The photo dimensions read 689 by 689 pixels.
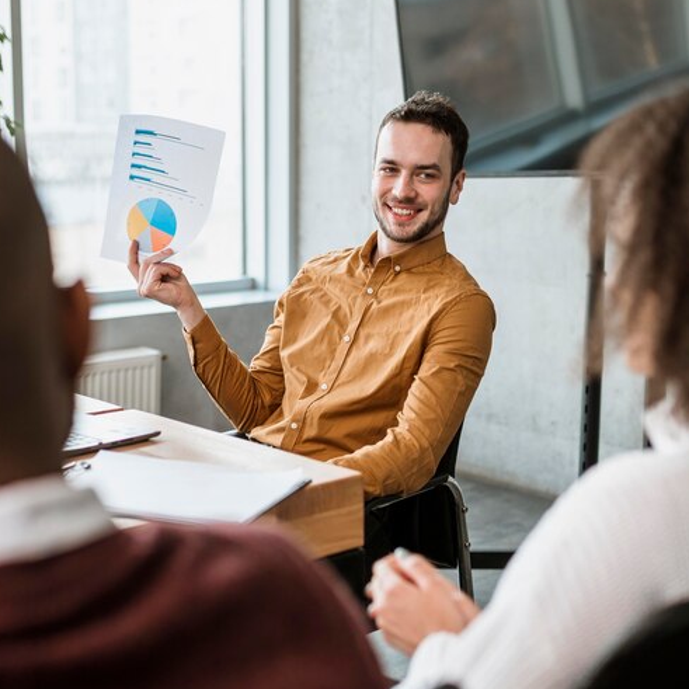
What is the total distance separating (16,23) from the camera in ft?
14.2

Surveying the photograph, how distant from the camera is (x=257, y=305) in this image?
5.08 metres

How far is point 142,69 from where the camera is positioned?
193 inches

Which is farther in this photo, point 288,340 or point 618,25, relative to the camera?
point 618,25

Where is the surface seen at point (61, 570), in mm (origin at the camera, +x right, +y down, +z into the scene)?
(-147, 117, 598)

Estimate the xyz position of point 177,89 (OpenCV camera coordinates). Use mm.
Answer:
(-723, -1104, 5055)

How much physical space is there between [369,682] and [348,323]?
1943 mm

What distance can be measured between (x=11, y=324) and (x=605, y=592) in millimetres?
507

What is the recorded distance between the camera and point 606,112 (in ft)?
11.5

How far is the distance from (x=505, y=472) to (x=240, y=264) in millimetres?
1642

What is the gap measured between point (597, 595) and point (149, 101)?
436 centimetres

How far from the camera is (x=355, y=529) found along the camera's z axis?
1.78 metres

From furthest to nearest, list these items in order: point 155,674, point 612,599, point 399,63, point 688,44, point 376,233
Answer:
point 399,63, point 688,44, point 376,233, point 612,599, point 155,674

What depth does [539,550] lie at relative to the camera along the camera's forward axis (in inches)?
36.7

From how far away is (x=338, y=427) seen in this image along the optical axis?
2.54m

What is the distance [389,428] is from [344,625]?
5.72ft

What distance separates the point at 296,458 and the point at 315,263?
3.17 ft

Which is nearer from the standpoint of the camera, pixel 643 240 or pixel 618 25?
pixel 643 240

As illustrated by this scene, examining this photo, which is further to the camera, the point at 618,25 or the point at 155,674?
the point at 618,25

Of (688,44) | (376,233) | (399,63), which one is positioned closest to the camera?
(376,233)

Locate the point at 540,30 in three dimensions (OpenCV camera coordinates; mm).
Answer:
(619, -990, 3692)

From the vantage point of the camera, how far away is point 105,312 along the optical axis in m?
4.65

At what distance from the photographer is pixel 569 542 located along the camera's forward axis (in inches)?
35.9
